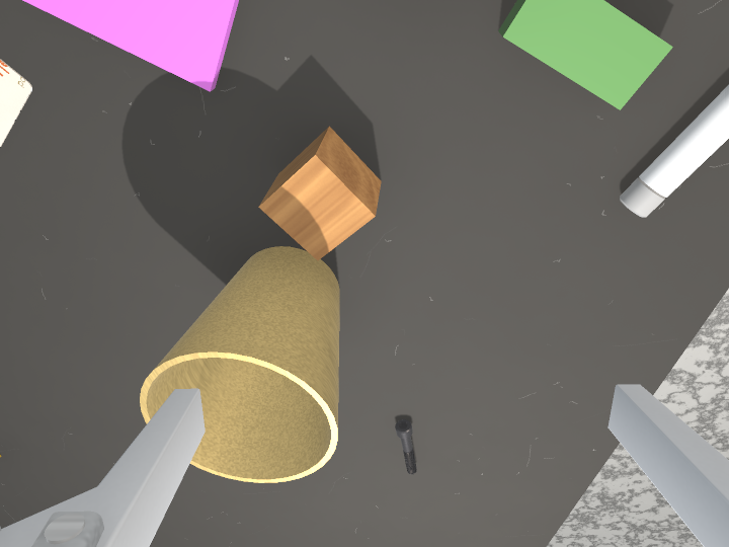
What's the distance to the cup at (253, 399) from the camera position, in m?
Around 0.273 meters
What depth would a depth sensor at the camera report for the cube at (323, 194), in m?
Around 0.218 meters
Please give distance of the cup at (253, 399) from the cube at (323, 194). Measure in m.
Around 0.128 meters
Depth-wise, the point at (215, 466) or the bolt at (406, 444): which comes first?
The point at (215, 466)
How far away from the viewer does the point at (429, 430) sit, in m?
Around 0.365 meters
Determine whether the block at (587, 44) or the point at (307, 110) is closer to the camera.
The block at (587, 44)
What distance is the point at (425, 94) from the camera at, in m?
Around 0.227 meters
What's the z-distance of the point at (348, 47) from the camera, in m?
Around 0.218 meters
